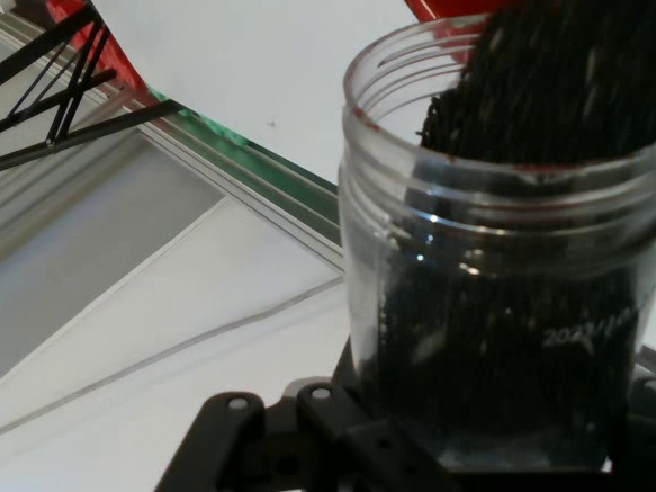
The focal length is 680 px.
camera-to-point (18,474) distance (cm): 71.6
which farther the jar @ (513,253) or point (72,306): point (72,306)
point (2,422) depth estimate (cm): 77.7
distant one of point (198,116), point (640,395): point (198,116)
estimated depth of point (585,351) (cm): 11.8
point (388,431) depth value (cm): 11.2
